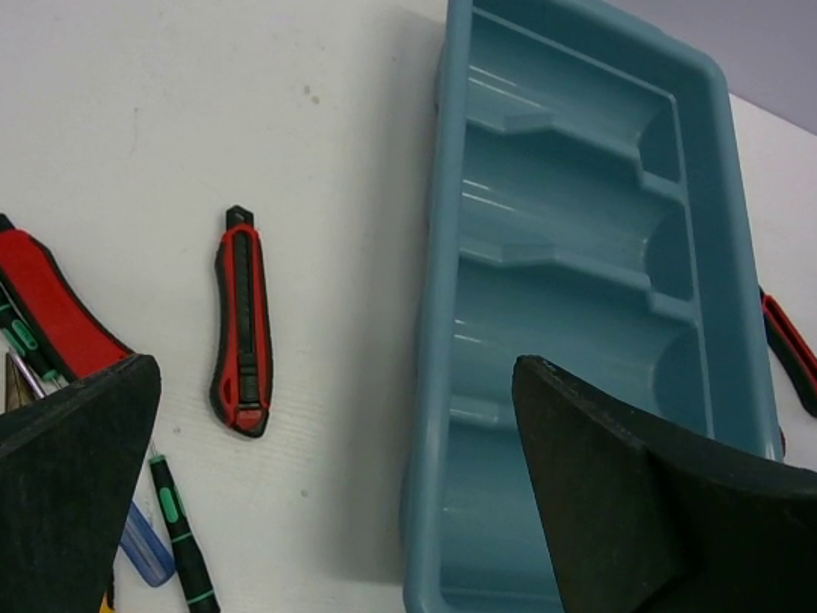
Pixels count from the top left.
To center on the thin black-green screwdriver near <191, 563>, the arm must translate left.
Distance from the fingertips to the red utility knife near <240, 391>: 23 centimetres.
